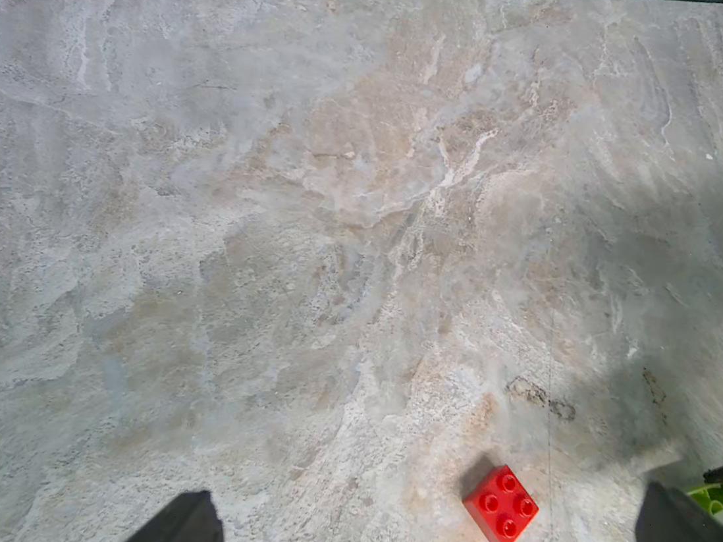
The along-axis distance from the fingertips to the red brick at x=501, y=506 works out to 0.12 meters.
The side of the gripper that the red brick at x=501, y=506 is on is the right.
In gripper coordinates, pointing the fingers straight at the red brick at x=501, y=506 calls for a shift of 0.05 meters to the right and 0.16 meters down.
